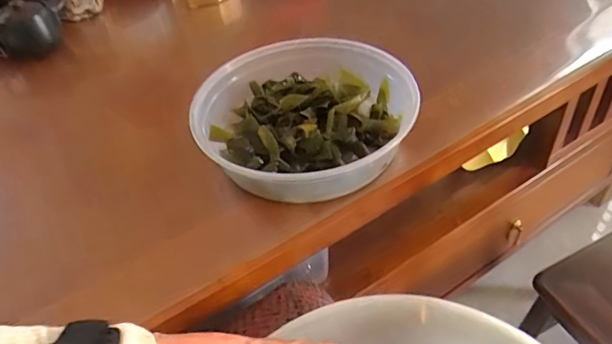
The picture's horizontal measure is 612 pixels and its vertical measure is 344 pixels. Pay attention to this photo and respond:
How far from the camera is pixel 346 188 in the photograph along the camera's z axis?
1.651ft

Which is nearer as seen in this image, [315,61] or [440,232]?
[315,61]

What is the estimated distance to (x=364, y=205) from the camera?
51.7 cm

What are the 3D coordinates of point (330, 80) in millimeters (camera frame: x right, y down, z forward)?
(32, -117, 632)

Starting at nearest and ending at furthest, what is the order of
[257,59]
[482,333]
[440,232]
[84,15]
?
[482,333]
[257,59]
[440,232]
[84,15]

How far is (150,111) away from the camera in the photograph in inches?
37.55

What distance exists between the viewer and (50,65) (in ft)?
2.846

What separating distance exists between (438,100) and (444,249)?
0.229m

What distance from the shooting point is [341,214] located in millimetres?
503

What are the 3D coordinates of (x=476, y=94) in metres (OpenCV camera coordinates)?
(0.219, -0.100, 0.630)

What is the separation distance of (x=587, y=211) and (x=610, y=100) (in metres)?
0.445

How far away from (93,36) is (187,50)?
16.7 cm

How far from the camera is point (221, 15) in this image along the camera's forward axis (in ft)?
2.899

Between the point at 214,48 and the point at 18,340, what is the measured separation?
2.305 ft

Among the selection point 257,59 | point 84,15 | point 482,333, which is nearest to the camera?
point 482,333

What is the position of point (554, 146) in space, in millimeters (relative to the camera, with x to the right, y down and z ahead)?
(379, -39, 752)

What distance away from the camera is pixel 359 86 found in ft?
2.031

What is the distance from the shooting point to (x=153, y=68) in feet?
3.060

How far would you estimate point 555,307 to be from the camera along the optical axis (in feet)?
2.144

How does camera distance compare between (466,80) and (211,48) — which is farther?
(211,48)

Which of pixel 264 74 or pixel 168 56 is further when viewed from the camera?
pixel 168 56

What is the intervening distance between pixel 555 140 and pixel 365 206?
391mm

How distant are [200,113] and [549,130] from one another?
529 mm
